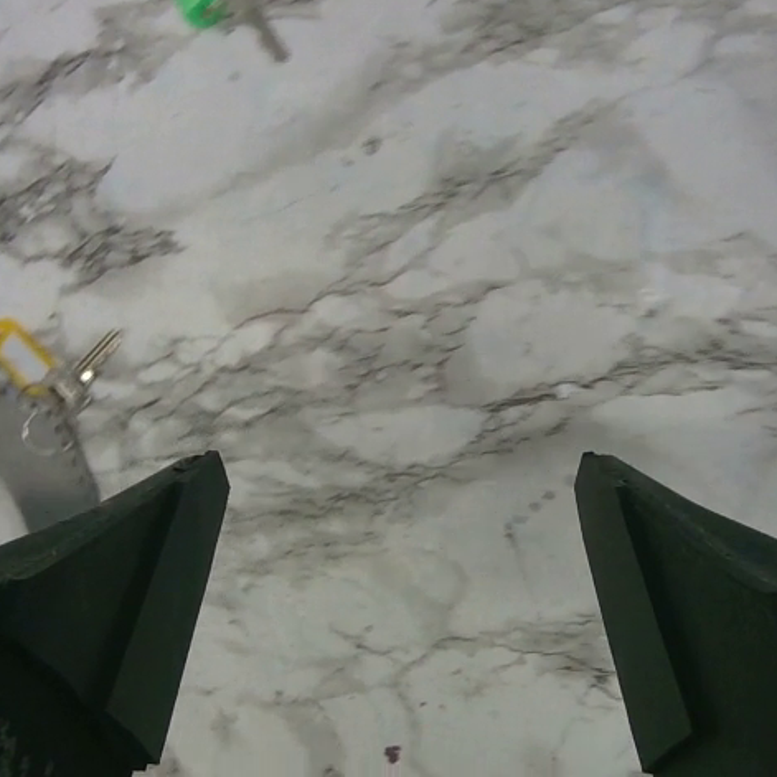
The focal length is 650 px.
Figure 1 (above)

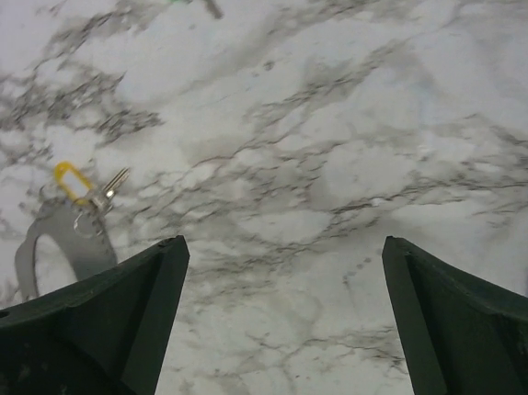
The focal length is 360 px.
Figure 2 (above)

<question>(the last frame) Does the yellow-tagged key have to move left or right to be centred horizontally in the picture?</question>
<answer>right</answer>
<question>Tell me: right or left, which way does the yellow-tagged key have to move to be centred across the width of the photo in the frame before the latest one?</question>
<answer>right</answer>
